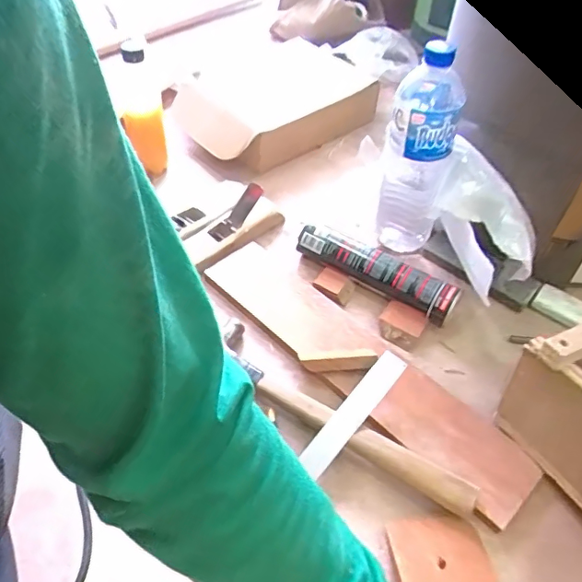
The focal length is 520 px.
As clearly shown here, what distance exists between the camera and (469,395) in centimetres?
54.5

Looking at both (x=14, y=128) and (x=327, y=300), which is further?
(x=327, y=300)

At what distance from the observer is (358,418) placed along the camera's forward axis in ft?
1.706

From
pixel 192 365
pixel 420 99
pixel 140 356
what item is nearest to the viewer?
pixel 140 356

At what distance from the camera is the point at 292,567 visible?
29.1 centimetres

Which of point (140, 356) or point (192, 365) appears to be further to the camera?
point (192, 365)

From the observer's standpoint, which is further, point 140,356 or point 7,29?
point 140,356

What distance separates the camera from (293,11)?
98.1 cm

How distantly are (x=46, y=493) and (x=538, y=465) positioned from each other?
463mm

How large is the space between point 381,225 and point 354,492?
34.7 centimetres

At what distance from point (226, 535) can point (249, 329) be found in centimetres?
32.0

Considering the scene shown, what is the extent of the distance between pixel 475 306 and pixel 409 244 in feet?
0.385

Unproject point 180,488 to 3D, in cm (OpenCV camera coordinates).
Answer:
(-6.0, 10.8, 28.3)

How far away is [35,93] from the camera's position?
0.162 meters

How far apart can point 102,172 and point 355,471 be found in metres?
0.396

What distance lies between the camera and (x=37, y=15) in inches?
6.07

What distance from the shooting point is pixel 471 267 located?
0.538m

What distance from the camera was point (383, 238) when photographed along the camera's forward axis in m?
0.691

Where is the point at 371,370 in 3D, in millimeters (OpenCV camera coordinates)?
(83, 82, 530)

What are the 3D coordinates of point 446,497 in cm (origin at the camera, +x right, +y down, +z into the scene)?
(13.9, 18.6, 46.4)

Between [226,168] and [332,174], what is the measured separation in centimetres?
16.7

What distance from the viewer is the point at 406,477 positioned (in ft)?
1.569

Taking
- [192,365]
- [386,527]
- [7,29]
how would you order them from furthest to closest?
[386,527] > [192,365] > [7,29]
